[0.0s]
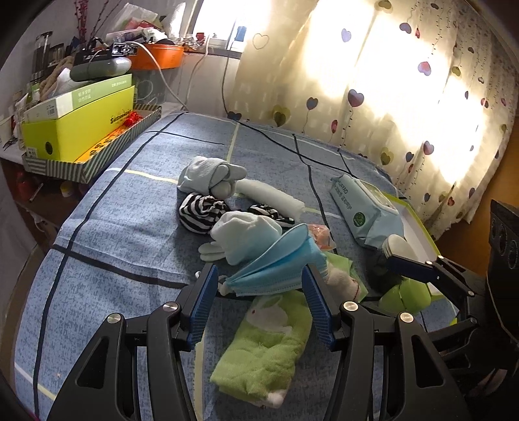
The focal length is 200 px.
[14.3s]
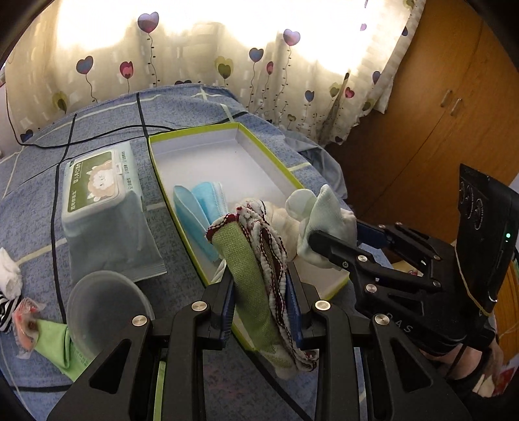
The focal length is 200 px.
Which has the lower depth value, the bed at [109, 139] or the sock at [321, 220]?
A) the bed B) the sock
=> B)
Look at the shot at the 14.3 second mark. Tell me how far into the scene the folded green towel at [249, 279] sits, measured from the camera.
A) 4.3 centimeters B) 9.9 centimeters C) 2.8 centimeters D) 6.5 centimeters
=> B)
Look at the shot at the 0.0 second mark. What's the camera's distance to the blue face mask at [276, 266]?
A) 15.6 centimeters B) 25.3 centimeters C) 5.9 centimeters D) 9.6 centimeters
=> A)
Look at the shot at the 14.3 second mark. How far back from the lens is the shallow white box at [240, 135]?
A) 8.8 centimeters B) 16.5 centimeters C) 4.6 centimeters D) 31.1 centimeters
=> D)
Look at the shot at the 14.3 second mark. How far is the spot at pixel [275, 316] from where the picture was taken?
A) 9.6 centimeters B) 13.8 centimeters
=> A)
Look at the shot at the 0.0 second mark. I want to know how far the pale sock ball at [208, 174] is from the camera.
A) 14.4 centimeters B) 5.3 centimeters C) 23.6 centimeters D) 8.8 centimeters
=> C)
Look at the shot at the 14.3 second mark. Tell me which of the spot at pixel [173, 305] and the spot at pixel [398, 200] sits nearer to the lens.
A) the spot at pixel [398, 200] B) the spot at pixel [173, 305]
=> B)
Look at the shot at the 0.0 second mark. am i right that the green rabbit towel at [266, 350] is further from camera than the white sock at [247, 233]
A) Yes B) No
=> B)
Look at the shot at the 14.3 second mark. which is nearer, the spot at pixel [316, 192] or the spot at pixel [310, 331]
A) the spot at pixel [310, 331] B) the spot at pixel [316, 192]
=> A)
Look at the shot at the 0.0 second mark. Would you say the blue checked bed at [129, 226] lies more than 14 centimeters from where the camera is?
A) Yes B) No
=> A)
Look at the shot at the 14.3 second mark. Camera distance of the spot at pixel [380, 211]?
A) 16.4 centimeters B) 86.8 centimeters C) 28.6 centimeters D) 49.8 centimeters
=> B)
